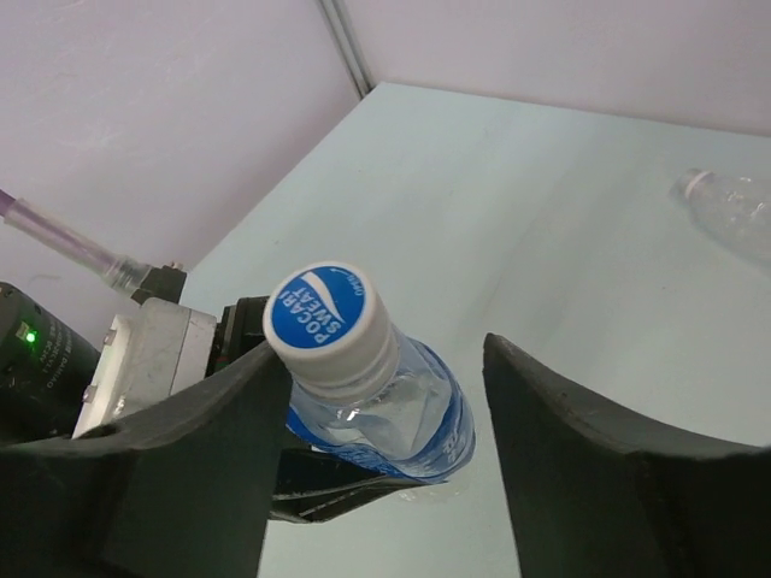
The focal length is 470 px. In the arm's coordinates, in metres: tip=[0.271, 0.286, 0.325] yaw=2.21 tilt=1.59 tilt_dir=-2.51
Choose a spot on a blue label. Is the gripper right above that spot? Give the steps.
Blue label: pixel (319, 306)
Where the gripper would land: (387, 344)
Error right in the picture ≈ -0.002 m
Error up in the picture ≈ -0.013 m (measured in the arm's xy plane; from this camera angle, the point appears above the landing spot)
Picture right, in the arm's axes = (cos(yaw), sin(yaw)) = (cos(2.21), sin(2.21)) = (-0.597, 0.803)
Picture up, in the arm's axes = (-sin(yaw), cos(yaw)) = (-0.803, -0.597)
Move = error right * picture right + error up * picture up = -0.002 * (-0.597, 0.803) + (-0.013) * (-0.803, -0.597) = (0.012, 0.006) m
Goal = tip + move = (0.271, 0.286) + (0.012, 0.006) = (0.283, 0.292) m
Distance to move = sqrt(0.012^2 + 0.006^2) = 0.013 m
Lined up (within 0.02 m)? 0.013 < 0.02, so yes
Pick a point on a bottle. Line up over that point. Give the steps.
Bottle: pixel (378, 402)
Where the gripper would land: (387, 344)
Error right in the picture ≈ -0.003 m
Error up in the picture ≈ -0.019 m
Picture right, in the arm's axes = (cos(yaw), sin(yaw)) = (cos(2.21), sin(2.21)) = (-0.597, 0.803)
Picture up, in the arm's axes = (-sin(yaw), cos(yaw)) = (-0.803, -0.597)
Move = error right * picture right + error up * picture up = -0.003 * (-0.597, 0.803) + (-0.019) * (-0.803, -0.597) = (0.017, 0.009) m
Goal = tip + move = (0.271, 0.286) + (0.017, 0.009) = (0.288, 0.295) m
Distance to move = sqrt(0.017^2 + 0.009^2) = 0.019 m
Already lined up (within 0.02 m)? 0.019 < 0.02, so yes
